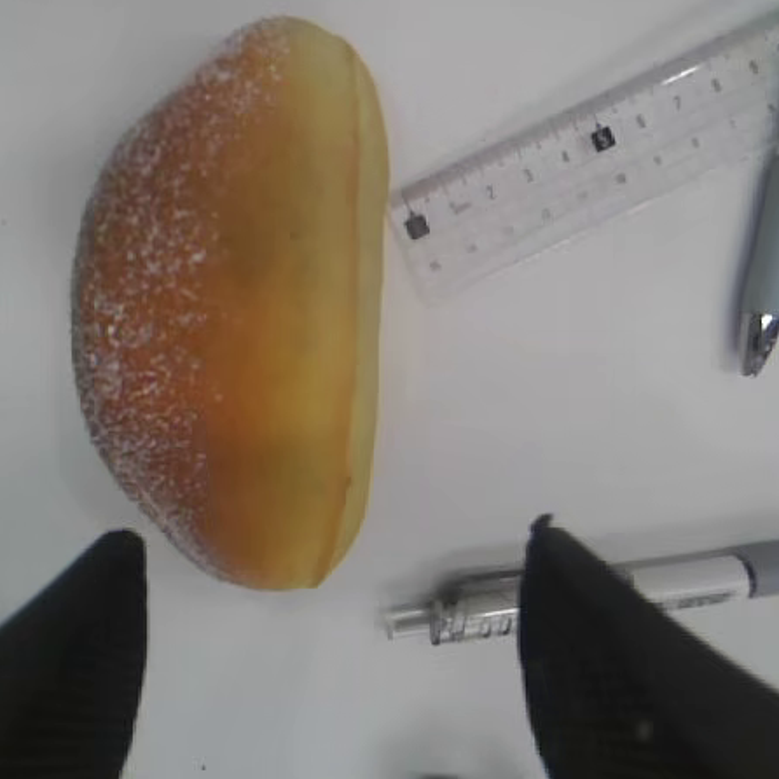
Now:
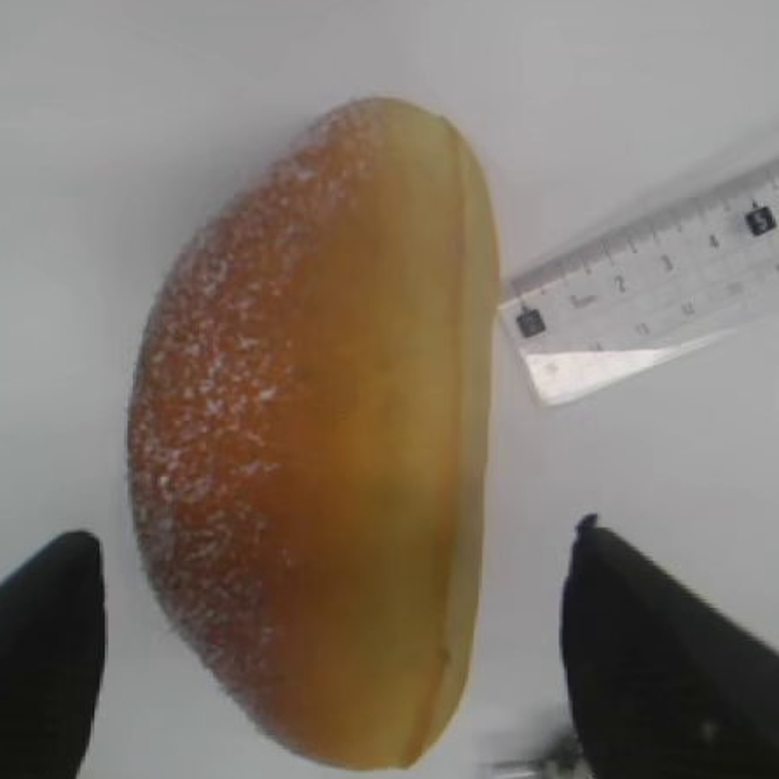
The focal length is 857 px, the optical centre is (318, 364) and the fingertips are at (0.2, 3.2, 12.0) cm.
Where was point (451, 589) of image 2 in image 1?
[352, 421]
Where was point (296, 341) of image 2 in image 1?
[221, 214]
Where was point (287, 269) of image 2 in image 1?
[212, 155]
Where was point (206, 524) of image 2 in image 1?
[149, 366]
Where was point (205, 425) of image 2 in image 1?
[145, 283]
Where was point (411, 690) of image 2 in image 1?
[319, 512]
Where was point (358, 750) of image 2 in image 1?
[277, 565]
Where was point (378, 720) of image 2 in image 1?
[292, 540]
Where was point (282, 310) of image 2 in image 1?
[208, 189]
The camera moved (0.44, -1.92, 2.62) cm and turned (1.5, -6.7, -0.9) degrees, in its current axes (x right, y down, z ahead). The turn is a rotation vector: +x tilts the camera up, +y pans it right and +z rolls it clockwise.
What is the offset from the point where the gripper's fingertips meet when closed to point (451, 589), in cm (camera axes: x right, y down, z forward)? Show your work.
Same point in image 1: (352, 421)
Lens distortion: small
Without the rotation = (352, 421) rotated by (-1.5, 6.7, 0.9) degrees = (452, 446)
Disparity in y = 446 − 589 = -143 px
Pixels from centre = 446 − 364 = 82 px
Depth = (focal length × move down − pixels from centre × move ahead) / disparity = (857 × (-1.92) − 82 × 2.62) / (-143) = (-1645.44 − 214.84) / (-143) = -1860.28 / (-143) = 13.0 cm
Right of the camera = (x − centre x) × depth / focal length = (451 − 318) × 13.0 / 857 = 2.0 cm
Down from the camera = (y − centre y) × depth / focal length = (589 − 364) × 13.0 / 857 = 3.4 cm
From the fingertips = (right, down, depth) − fingertips = (2.0, 3.4, 13.0) − (0.2, 3.2, 12.0) = (1.8, 0.2, 1.0) cm
Between the fingers? maybe
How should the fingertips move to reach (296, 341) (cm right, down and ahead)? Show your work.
Same point in image 1: (221, 214)
Lens distortion: small
Without the rotation = (221, 214) rotated by (-1.5, 6.7, 0.9) degrees = (324, 237)
Disparity in y = 237 − 341 = -104 px
Pixels from centre = 237 − 364 = -127 px
Depth = (focal length × move down − pixels from centre × move ahead) / disparity = (857 × (-1.92) − (-127) × 2.62) / (-104) = (-1645.44 − (-332.74)) / (-104) = -1312.7 / (-104) = 12.6 cm
Right of the camera = (x − centre x) × depth / focal length = (296 − 318) × 12.6 / 857 = -0.3 cm
Down from the camera = (y − centre y) × depth / focal length = (341 − 364) × 12.6 / 857 = -0.3 cm
From the fingertips = (right, down, depth) − fingertips = (-0.3, -0.3, 12.6) − (0.2, 3.2, 12.0) = (-0.5, -3.5, 0.6) cm
Between the fingers? no
